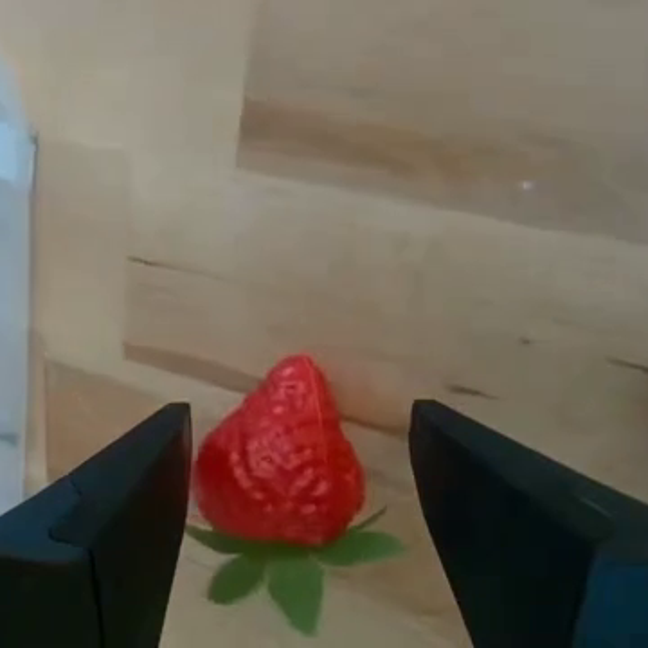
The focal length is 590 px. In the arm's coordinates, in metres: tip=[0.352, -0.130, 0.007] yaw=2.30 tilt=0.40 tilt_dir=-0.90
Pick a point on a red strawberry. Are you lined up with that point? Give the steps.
Red strawberry: at (279, 476)
Going straight down, the gripper lands at: (303, 428)
Gap right in the image ≈ -0.002 m
Gap up in the image ≈ -0.006 m
Image right, in the arm's axes = (cos(yaw), sin(yaw)) = (cos(2.30), sin(2.30)) = (-0.666, 0.746)
Image up, in the arm's axes = (-sin(yaw), cos(yaw)) = (-0.746, -0.666)
Move = gap right * image right + gap up * image up = -0.002 * (-0.666, 0.746) + (-0.006) * (-0.746, -0.666) = (0.006, 0.003) m
New position = tip + move = (0.352, -0.130) + (0.006, 0.003) = (0.358, -0.127) m
Distance to move = sqrt(0.006^2 + 0.003^2) = 0.007 m
Lined up (within 0.02 m)? 0.007 < 0.02, so yes
